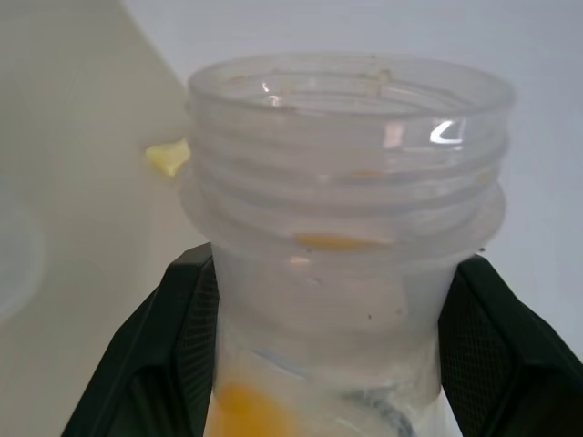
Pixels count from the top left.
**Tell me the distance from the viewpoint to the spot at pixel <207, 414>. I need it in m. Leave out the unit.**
0.070

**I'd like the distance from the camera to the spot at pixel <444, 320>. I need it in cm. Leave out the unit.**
7.5

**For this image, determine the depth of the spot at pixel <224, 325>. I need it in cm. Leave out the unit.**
7.8

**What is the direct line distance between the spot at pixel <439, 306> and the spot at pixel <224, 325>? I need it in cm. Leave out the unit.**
4.6

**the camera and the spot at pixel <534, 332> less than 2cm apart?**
No.

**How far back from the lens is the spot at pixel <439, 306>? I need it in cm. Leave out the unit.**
7.5

